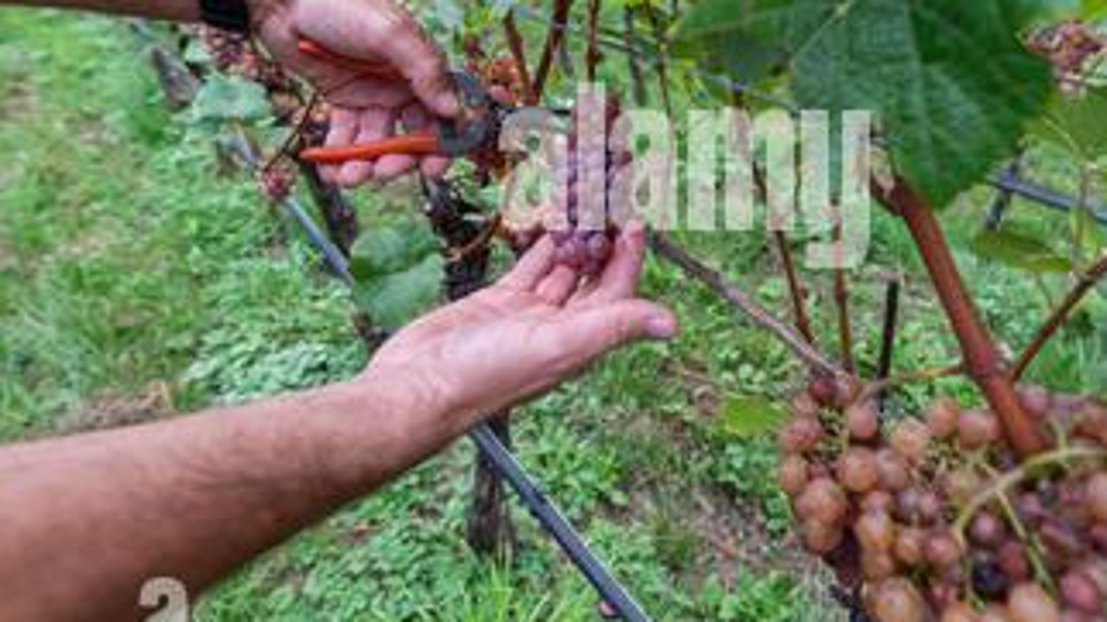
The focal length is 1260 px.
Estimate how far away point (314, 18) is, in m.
0.78
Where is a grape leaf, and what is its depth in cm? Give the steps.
Position in the image: (905, 46)
Edge pixels: (682, 29), (1046, 67)
Apparent span = √((1046 − 682)² + (67 − 29)²) = 366 px
Physical span ≈ 11.9 cm
Distance from the camera = focal length × physical span ÷ apparent span = 1260 × 11.9 ÷ 366 = 41.0 cm
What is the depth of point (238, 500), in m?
0.52
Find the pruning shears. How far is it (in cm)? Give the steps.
Position in the image: (421, 142)
Edge pixels: (300, 49), (500, 128)
Apparent span = √((500 − 300)² + (128 − 49)²) = 215 px
Physical span ≈ 12.5 cm
Distance from the camera = focal length × physical span ÷ apparent span = 1260 × 12.5 ÷ 215 = 73.3 cm
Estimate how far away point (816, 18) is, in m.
0.42
